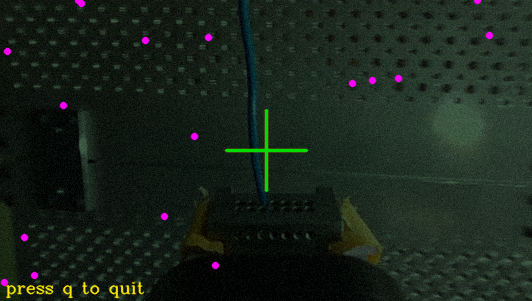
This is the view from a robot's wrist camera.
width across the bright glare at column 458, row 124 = 0.045m
